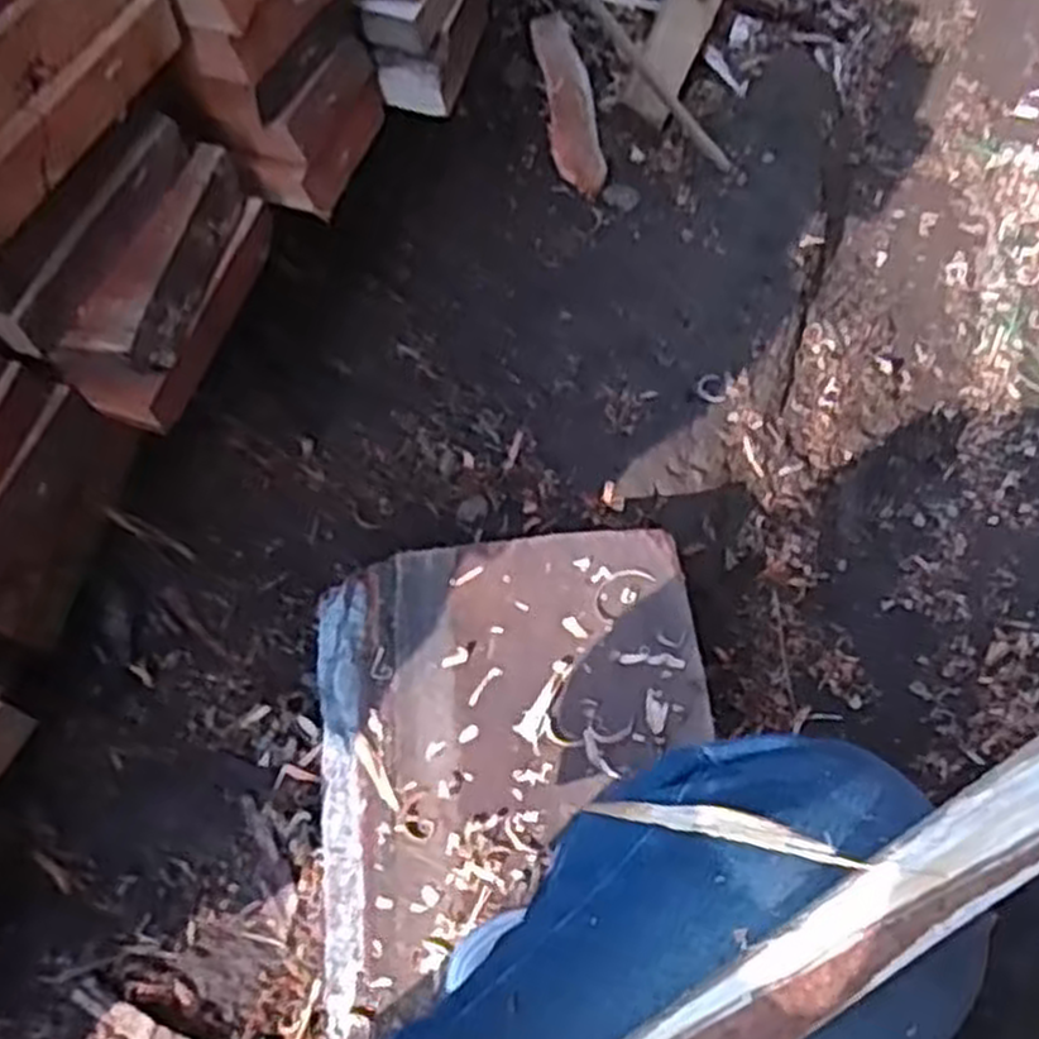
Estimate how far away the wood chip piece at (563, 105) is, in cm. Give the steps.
Endpoints: (550, 13), (586, 197)
Actual size ≈ 21.3 cm
Apparent size = √((586 - 550)² + (197 - 13)²) = 187 px
Focal length ≈ 1020 px
Depth = focal length × actual size / apparent size = 1020 × 21.3 / 187 = 116.2 cm
